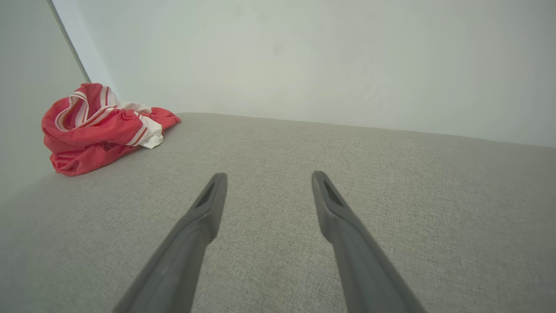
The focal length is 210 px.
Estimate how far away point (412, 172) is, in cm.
25.5
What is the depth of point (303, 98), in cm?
59.4
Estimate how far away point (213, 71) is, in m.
0.681
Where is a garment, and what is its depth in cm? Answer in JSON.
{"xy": [91, 135], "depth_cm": 33.6}
